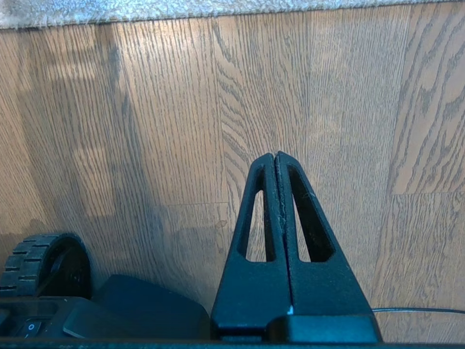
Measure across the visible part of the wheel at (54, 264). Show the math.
True span ≈ 12.6 cm
Opposite edges: (4, 264), (89, 265)
Apparent span = sqrt((89 - 4)^2 + (265 - 264)^2) = 85 px
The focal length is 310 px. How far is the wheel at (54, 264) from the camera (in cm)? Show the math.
Distance = focal length * true span / apparent span = 310 * 12.6 / 85 = 46.0 cm
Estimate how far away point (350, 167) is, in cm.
46.5
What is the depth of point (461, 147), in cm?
45.3
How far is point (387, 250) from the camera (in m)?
0.52
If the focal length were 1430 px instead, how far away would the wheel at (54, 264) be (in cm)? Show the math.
Distance = focal length * true span / apparent span = 1430 * 12.6 / 85 = 212.0 cm
